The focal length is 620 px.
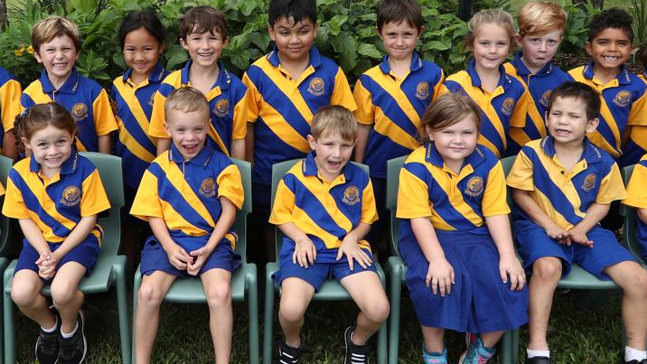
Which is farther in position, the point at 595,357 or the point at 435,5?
the point at 435,5

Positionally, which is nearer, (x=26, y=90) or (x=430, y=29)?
(x=26, y=90)

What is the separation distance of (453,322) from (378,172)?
859mm

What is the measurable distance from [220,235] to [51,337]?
824 mm

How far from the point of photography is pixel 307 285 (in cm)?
247

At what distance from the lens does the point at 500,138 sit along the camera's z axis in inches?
117

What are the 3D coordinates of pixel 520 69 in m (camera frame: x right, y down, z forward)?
(0.97, -0.56, 3.12)

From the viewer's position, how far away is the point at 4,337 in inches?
98.4

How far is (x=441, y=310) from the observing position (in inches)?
99.1

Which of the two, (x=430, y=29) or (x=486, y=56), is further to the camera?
(x=430, y=29)

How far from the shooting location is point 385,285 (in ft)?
8.85

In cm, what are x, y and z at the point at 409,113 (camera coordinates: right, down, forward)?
(40, -33, 297)

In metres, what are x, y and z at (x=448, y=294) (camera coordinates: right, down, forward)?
(0.48, 0.43, 2.52)

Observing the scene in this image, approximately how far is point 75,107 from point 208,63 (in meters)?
0.67

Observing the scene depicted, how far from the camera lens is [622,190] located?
2.73 metres

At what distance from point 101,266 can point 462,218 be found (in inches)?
59.5

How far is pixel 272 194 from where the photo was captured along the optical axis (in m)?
2.85

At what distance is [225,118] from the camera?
289 centimetres

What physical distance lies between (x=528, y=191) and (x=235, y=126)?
4.36ft

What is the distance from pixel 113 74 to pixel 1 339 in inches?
63.2

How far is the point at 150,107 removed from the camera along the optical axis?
9.61 ft
